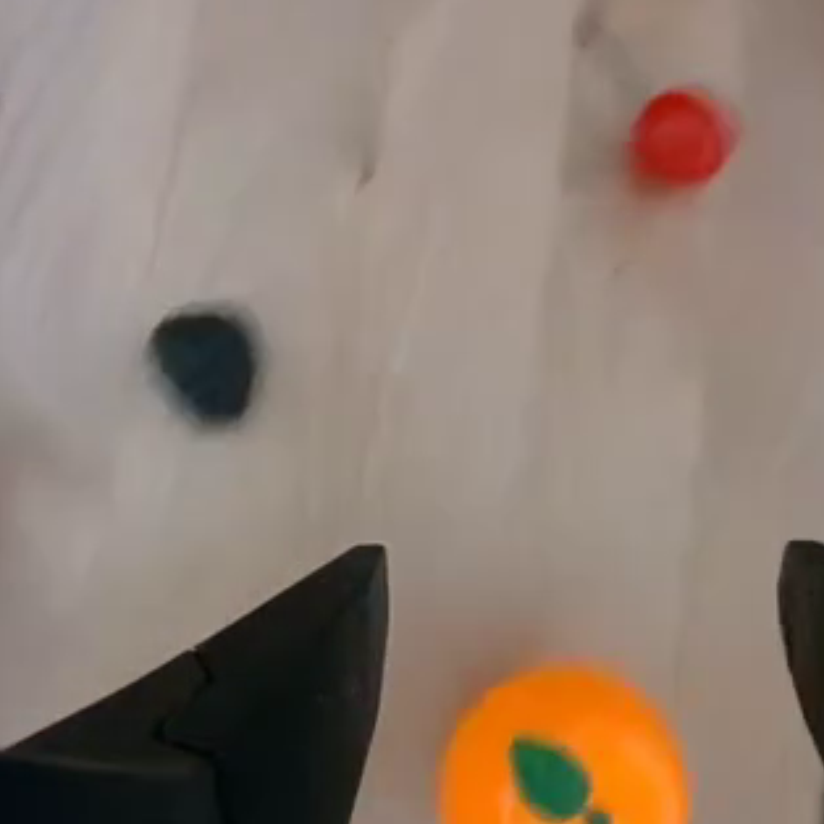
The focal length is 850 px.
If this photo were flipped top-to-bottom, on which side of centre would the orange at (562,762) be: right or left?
right
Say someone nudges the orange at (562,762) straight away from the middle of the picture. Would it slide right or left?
right
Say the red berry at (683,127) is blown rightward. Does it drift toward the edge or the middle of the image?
the edge
